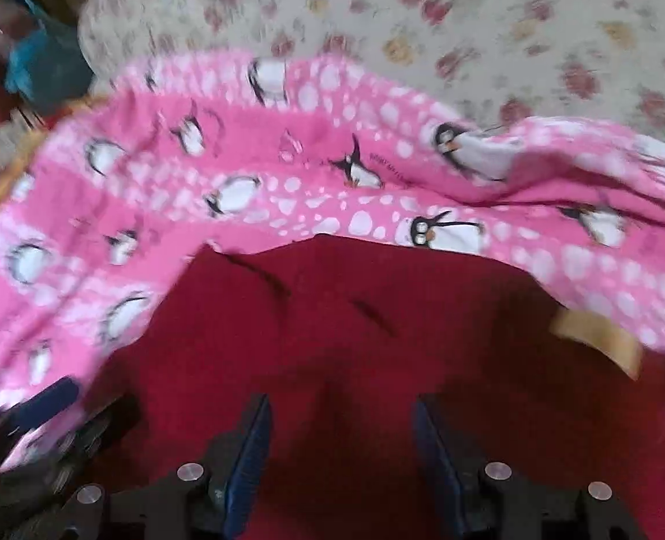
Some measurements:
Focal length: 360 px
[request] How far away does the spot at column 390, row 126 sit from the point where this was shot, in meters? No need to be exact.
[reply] 0.23 meters
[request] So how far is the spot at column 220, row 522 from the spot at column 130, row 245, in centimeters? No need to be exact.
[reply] 31 centimeters
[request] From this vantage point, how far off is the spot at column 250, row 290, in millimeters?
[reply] 194 millimeters
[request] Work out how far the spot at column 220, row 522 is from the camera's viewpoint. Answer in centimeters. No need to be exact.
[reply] 6 centimeters
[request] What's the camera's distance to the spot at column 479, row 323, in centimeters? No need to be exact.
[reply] 16 centimeters
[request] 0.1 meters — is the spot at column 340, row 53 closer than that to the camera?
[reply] no
